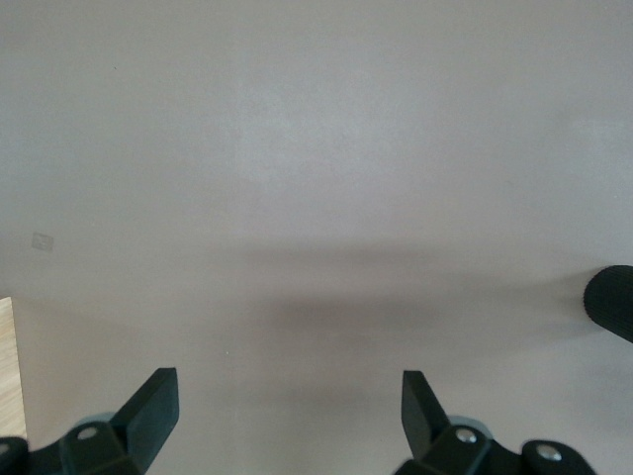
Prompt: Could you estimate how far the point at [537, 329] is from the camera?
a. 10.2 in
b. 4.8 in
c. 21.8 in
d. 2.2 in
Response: c.

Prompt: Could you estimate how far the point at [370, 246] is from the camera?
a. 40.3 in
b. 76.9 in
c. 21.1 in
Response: c.

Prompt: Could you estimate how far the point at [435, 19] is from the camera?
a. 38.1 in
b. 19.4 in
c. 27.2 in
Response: b.

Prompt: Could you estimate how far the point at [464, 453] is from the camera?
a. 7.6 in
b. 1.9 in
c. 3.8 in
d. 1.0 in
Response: c.

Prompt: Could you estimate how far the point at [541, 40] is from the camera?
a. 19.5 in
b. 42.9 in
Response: a.

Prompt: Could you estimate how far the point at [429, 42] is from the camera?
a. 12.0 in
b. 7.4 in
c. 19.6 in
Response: c.

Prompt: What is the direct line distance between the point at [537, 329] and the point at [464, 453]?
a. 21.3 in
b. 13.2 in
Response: a.

